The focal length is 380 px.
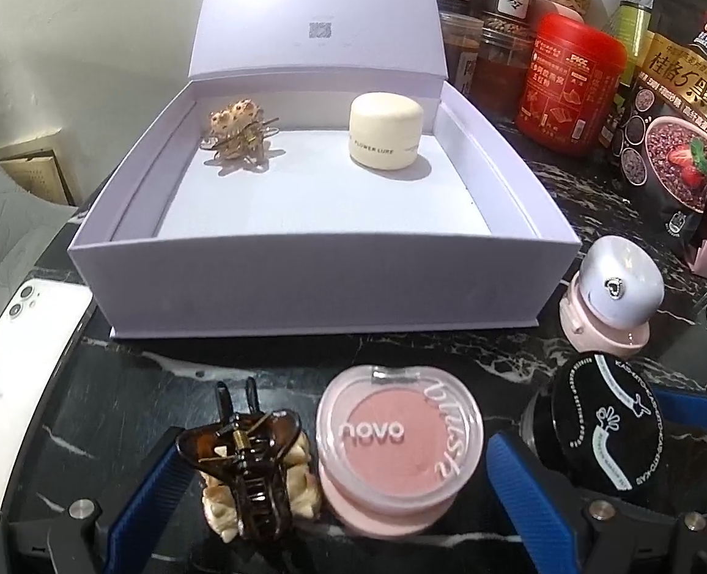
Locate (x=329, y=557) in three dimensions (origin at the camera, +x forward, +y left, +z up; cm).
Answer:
(10.9, 0.8, -9.6)

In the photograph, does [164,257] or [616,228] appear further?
[616,228]

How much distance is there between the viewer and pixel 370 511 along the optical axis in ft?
0.330

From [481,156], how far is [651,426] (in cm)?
20.0

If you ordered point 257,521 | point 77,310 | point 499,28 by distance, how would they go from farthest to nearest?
point 499,28, point 77,310, point 257,521

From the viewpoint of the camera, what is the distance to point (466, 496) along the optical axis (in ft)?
0.419

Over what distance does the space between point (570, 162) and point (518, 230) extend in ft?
0.775

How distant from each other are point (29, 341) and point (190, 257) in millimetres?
121

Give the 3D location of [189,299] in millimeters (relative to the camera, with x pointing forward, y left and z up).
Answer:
(150, 70, -4)

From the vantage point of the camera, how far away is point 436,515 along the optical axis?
104 millimetres

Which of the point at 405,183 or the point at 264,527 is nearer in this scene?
the point at 264,527

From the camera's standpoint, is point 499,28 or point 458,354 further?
point 499,28

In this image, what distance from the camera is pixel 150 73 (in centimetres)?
51.3

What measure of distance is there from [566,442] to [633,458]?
36mm

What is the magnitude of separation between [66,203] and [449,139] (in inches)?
34.74

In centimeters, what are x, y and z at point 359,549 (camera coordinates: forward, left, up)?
(11.2, -0.3, -9.5)

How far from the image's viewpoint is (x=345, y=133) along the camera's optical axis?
0.314 m

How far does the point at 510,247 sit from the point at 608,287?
2.39 inches

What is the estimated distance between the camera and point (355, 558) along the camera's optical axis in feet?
0.359

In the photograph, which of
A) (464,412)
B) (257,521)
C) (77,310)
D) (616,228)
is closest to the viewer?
(257,521)

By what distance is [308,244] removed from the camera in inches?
5.35

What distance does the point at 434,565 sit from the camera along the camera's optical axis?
0.108 metres

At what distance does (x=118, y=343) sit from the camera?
0.161 m
